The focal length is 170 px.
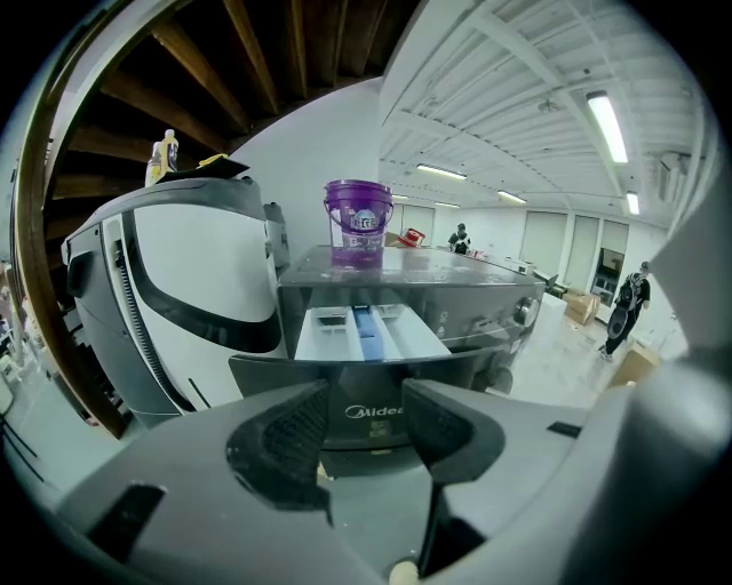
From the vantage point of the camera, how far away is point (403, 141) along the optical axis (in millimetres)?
2474

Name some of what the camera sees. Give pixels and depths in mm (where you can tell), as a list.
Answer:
- purple bucket (359, 223): 369 mm
- drawer (364, 335)

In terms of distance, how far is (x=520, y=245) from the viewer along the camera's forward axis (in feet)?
13.851

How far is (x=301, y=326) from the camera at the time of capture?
9.45 inches

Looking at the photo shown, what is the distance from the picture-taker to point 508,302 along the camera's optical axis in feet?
0.936

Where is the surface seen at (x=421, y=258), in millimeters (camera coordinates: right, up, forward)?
(163, 101, 468)

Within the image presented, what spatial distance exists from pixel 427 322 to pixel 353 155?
178.1 cm

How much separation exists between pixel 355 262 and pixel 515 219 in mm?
6620

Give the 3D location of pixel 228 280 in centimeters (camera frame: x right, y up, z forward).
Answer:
(-31.7, 3.3, 34.2)

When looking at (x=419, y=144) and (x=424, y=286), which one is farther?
(x=419, y=144)

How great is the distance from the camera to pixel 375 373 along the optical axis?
0.098 metres

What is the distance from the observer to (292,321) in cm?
23.6

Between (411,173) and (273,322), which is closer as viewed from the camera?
(273,322)

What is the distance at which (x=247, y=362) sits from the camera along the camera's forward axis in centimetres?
9.5

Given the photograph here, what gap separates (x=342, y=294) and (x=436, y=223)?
6811 mm

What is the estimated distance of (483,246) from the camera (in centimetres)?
521.0

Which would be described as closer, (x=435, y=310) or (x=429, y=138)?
(x=435, y=310)

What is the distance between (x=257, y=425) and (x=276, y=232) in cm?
124.7
